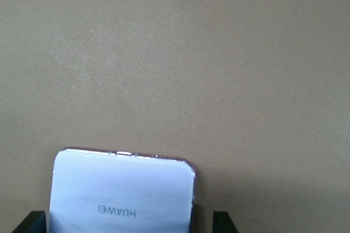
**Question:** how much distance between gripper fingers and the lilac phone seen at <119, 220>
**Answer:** 2.1 cm

